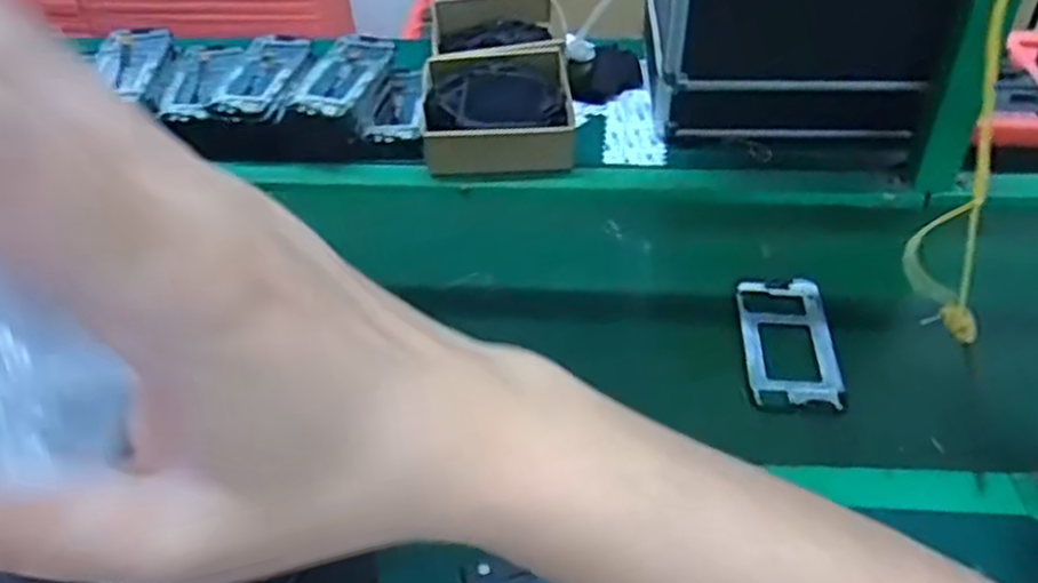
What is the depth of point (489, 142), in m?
0.914
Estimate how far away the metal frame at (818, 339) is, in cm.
71.1
